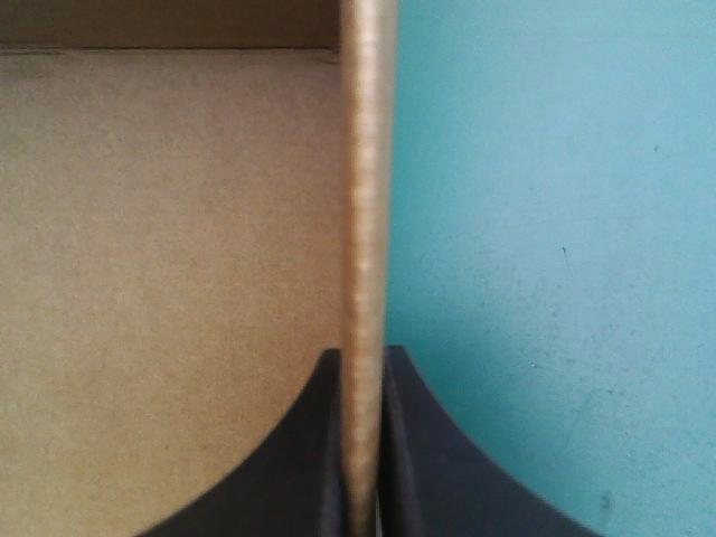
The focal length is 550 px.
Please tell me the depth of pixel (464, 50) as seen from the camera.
I'd estimate 17.1 in.
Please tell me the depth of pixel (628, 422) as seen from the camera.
I'd estimate 12.5 in.
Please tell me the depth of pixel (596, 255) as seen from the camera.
I'd estimate 13.9 in.
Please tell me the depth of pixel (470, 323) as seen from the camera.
I'd estimate 14.2 in.
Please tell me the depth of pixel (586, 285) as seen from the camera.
I'd estimate 13.7 in.
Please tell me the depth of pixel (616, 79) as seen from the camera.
I'd estimate 15.3 in.
